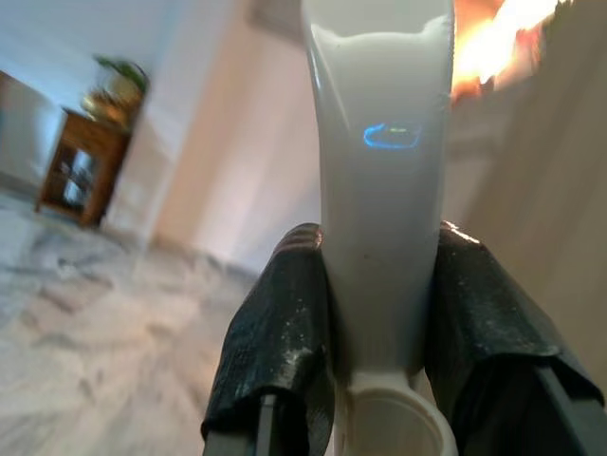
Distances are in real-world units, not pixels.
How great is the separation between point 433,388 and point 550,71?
1036mm

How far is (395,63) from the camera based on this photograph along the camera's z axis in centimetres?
6.2

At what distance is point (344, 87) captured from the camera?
2.54 inches

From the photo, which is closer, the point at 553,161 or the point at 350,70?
the point at 350,70

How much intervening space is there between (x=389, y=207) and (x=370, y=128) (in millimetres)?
13

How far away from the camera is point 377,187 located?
0.062m

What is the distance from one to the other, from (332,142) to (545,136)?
36.26 inches

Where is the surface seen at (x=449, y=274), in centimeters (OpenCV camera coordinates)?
(2.3, 0.8, 6.1)

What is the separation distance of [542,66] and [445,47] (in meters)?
1.038

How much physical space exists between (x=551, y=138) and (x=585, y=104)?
8.7 centimetres

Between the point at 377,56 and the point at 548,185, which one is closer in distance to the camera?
the point at 377,56

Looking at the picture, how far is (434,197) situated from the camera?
61mm

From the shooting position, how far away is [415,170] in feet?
0.197

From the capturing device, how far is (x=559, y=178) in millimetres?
780

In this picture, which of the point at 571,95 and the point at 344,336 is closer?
the point at 344,336

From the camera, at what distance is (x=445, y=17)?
2.45 inches

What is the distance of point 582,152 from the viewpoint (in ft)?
2.537

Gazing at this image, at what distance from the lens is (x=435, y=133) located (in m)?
0.062

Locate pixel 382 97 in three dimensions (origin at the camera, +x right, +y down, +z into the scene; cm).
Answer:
(1.3, -2.1, 6.3)

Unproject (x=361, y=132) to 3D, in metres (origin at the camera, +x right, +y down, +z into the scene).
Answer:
(0.009, -0.015, 0.064)
